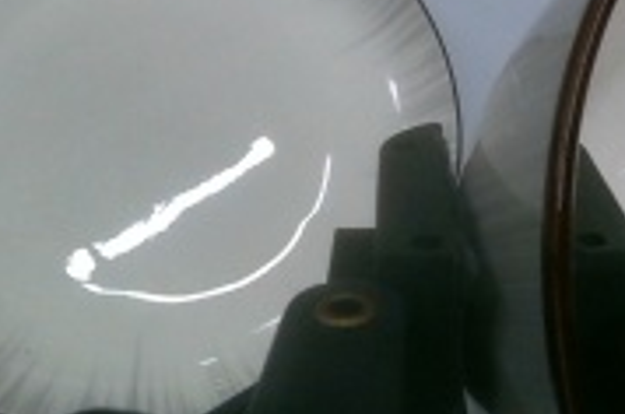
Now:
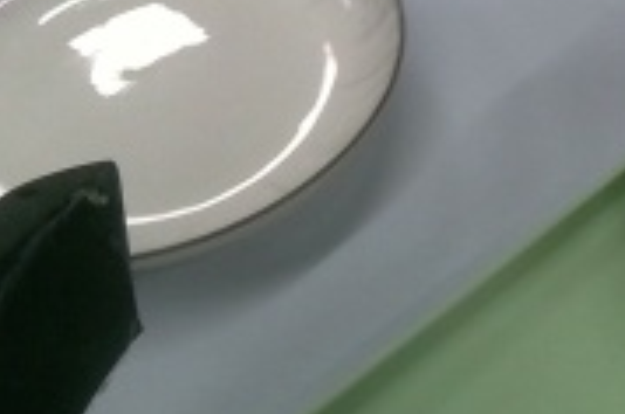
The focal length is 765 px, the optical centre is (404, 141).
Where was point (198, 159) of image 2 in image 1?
[218, 241]
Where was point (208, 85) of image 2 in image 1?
[225, 141]
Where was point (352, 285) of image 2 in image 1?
hidden
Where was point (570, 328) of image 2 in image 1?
out of view
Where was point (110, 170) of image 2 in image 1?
on the gripper
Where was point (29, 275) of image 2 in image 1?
on the gripper
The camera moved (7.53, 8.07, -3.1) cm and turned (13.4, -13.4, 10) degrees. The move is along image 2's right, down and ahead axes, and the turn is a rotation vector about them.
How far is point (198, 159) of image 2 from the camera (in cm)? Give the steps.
Same point in image 1: (218, 241)
Lens distortion: small
Corrected for the turn = (218, 241) rotated by (-13.4, 13.4, -10) degrees = (431, 444)
Disparity in y = 444 - 159 = 285 px
Pixels from centre = 444 - 141 = 303 px
Depth = (focal length * move down - pixels from centre * move ahead) / disparity = (765 * 8.07 - 303 * (-3.1)) / 285 = (6173.55 - (-939.3)) / 285 = 7112.85 / 285 = 25.0 cm
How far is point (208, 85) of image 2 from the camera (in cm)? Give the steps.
Same point in image 1: (225, 141)
Lens distortion: small
Corrected for the turn = (225, 141) rotated by (-13.4, 13.4, -10) degrees = (423, 337)
Disparity in y = 337 - 85 = 252 px
Pixels from centre = 337 - 141 = 196 px
Depth = (focal length * move down - pixels from centre * move ahead) / disparity = (765 * 8.07 - 196 * (-3.1)) / 252 = (6173.55 - (-607.6)) / 252 = 6781.15 / 252 = 26.9 cm
